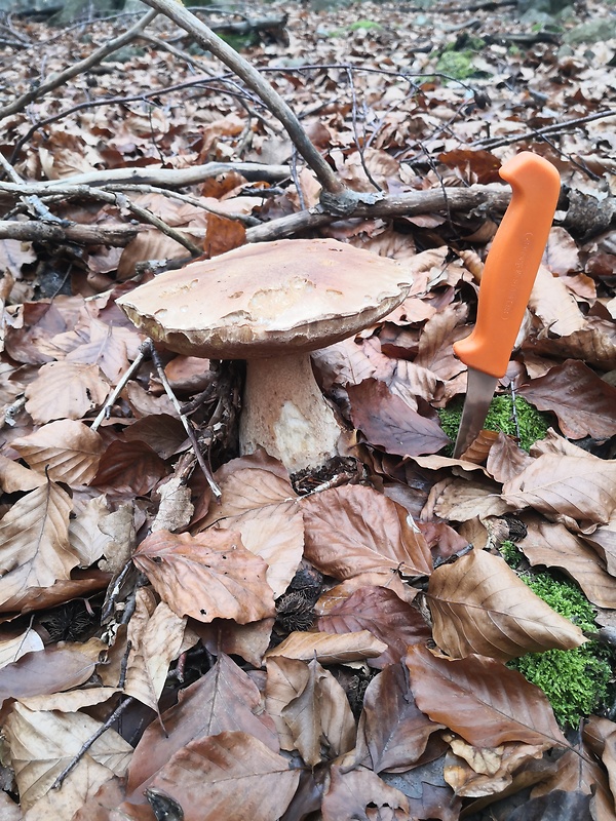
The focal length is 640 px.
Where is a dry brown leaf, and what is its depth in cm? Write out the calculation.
Position in the image: (482, 700)
Edges: (406, 663), (566, 741)
Span in the image = √((566 − 406)² + (741 − 663)²) = 178 px
True span ≈ 7.7 cm
Distance = focal length × true span ÷ span in the image = 640 × 7.7 ÷ 178 = 27.7 cm
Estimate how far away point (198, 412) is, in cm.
45.3
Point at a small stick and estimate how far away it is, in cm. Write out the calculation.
Position in the image: (185, 422)
Edges: (148, 340), (218, 498)
Span in the image = √((218 − 148)² + (498 − 340)²) = 173 px
True span ≈ 10.3 cm
Distance = focal length × true span ÷ span in the image = 640 × 10.3 ÷ 173 = 38.1 cm
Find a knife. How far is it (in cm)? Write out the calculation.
Position in the image: (506, 286)
Edges: (460, 456), (540, 157)
Span in the image = √((540 − 460)² + (456 − 157)²) = 310 px
True span ≈ 15.2 cm
Distance = focal length × true span ÷ span in the image = 640 × 15.2 ÷ 310 = 31.4 cm
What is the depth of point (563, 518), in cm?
34.9
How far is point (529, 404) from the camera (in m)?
0.436
